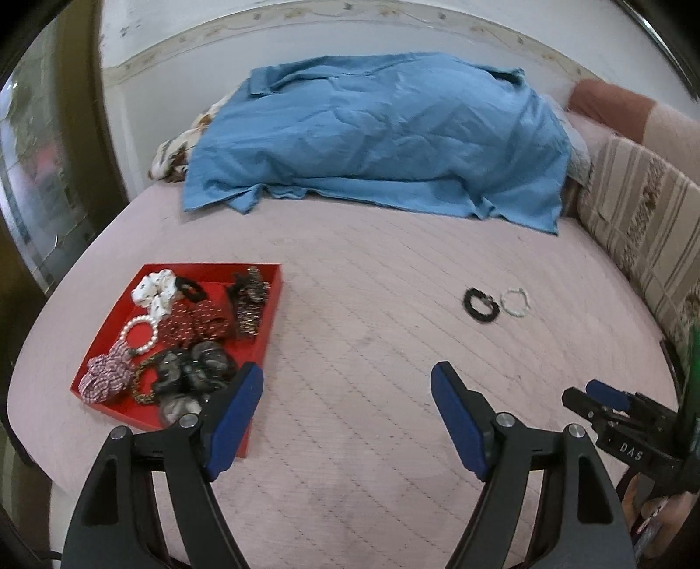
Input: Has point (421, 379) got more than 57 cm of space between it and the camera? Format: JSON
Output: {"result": false}
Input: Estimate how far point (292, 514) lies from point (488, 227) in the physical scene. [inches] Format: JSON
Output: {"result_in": 23}
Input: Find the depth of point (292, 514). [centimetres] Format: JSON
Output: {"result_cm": 16}
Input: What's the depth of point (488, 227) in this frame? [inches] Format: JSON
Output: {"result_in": 20}
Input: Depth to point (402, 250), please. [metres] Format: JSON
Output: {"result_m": 0.43}
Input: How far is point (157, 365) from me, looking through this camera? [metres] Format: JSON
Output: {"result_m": 0.20}
